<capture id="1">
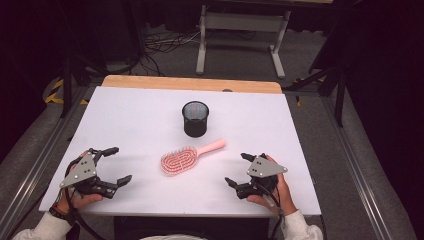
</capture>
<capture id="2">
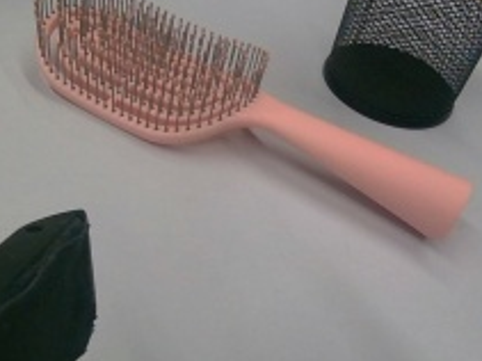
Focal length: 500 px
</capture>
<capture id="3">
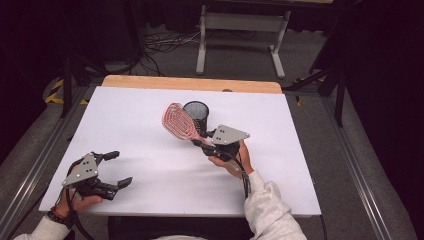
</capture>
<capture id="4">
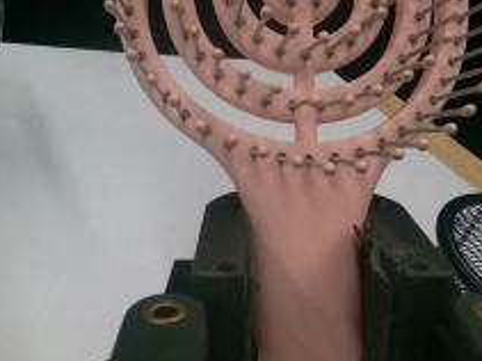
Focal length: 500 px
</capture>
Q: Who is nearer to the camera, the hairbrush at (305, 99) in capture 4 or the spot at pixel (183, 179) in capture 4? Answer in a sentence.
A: Pretty sure it's the hairbrush at (305, 99) in capture 4.
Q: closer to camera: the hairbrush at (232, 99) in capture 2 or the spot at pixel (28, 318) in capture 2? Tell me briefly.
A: the spot at pixel (28, 318) in capture 2
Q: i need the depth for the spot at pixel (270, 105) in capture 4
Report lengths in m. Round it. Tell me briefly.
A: Around 0.09 m.
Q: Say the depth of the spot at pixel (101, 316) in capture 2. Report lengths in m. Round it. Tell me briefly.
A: Depth: 0.17 m.
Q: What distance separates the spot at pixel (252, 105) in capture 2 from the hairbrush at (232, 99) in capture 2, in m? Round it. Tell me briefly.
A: Looks like 0.01 m.
